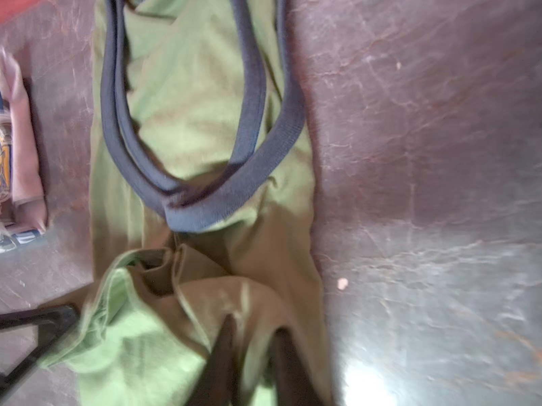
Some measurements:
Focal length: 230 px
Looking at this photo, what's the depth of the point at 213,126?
~0.18 meters.
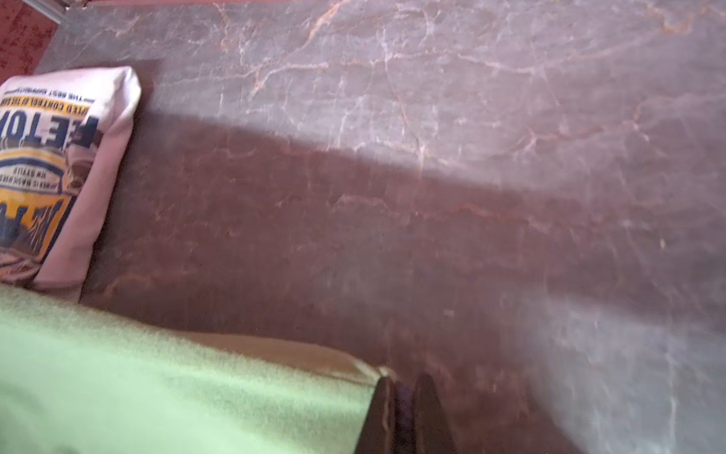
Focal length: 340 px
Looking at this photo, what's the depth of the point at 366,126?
~0.24 meters.
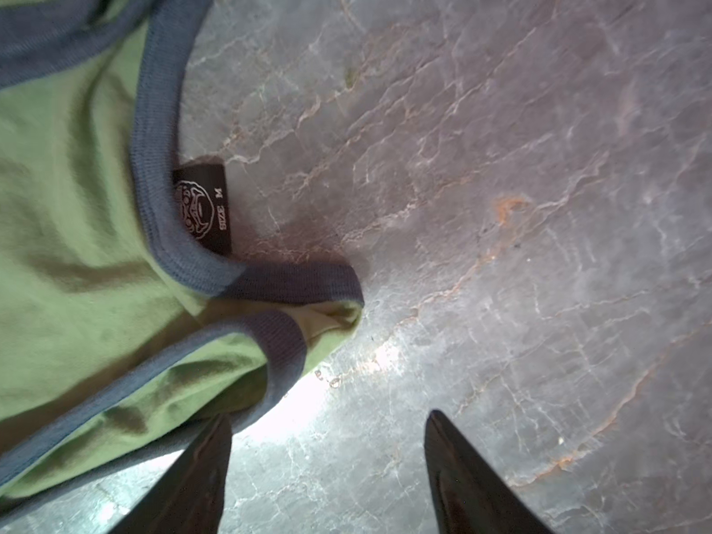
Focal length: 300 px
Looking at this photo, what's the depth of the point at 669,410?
~0.20 meters.
